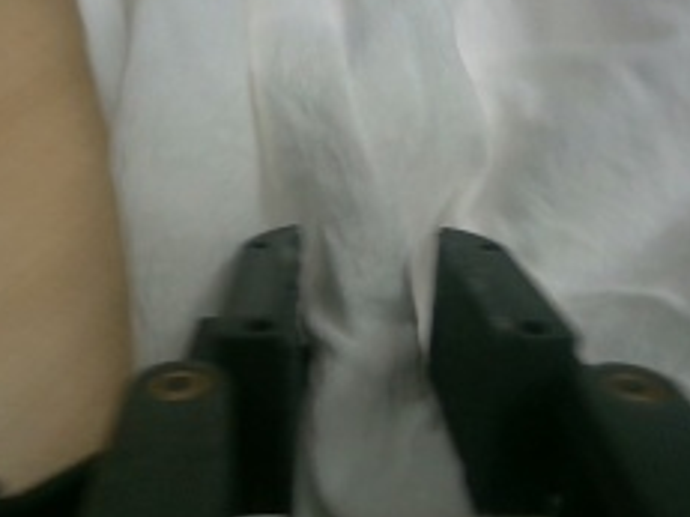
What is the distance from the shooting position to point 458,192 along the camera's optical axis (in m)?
0.130

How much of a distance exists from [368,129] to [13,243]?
0.073 metres

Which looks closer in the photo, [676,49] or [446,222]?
[446,222]

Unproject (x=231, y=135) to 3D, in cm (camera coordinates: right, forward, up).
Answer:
(-2.1, 11.8, 2.2)

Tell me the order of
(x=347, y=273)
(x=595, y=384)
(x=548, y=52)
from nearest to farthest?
(x=595, y=384)
(x=347, y=273)
(x=548, y=52)

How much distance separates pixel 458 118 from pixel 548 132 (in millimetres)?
21

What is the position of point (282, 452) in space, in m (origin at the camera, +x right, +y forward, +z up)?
(-0.008, 0.076, -0.023)

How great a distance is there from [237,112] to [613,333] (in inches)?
3.20

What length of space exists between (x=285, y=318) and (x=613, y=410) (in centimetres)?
3.7

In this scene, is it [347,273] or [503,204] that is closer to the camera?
[347,273]

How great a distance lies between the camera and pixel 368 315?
0.325ft

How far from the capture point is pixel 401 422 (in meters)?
0.095

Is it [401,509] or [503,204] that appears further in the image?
[503,204]

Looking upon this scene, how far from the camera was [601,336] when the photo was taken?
0.122 m

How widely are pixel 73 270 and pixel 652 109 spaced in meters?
0.133

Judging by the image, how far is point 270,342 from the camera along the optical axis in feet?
0.242

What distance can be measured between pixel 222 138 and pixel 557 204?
0.067 meters

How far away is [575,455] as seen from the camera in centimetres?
7.0

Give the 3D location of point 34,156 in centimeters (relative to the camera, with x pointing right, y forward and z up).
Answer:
(-6.7, 13.5, 2.2)

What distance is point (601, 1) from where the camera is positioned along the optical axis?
169 millimetres

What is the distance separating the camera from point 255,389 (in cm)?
7.4

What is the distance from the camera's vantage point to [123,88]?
12.2 centimetres

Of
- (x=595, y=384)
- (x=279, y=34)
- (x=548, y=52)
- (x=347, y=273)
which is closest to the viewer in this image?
(x=595, y=384)
